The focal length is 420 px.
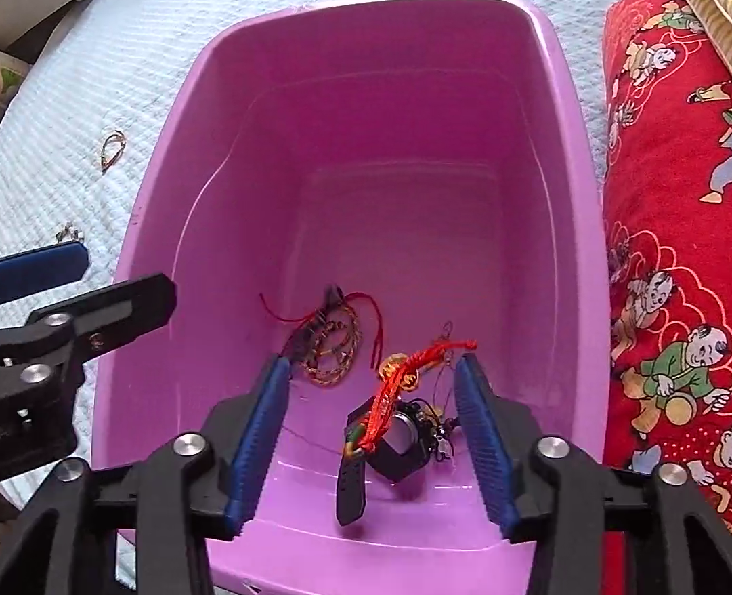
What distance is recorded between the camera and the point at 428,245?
0.371 m

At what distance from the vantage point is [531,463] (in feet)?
0.252

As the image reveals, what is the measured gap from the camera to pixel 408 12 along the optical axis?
232 mm

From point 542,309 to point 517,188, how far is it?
4.83 inches

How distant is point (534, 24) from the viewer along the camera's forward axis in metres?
0.198

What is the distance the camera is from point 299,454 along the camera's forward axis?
34.8 cm

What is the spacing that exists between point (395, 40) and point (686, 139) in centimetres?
20.5

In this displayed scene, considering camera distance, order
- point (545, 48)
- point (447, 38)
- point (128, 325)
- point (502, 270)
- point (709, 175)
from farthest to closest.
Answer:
point (502, 270), point (447, 38), point (545, 48), point (709, 175), point (128, 325)

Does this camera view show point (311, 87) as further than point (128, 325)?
Yes

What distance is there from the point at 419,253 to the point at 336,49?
0.190m

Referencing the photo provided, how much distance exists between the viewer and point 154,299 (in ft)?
0.403

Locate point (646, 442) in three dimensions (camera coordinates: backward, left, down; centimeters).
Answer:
(-14.9, -12.6, 6.8)

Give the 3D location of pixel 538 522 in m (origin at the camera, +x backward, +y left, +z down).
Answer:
(-0.065, -0.032, 0.043)

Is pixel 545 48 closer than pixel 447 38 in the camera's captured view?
Yes

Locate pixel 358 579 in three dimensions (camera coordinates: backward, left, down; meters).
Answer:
(-0.163, 0.004, 0.133)

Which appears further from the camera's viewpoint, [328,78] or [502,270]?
[502,270]

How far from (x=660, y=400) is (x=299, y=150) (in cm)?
36.0

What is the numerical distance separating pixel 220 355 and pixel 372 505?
161mm

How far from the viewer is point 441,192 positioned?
1.250 ft

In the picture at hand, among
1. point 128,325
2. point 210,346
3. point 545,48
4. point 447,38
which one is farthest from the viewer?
point 210,346

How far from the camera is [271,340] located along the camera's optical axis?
14.57 inches

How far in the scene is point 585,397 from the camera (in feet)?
0.479

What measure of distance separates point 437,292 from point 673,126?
234mm
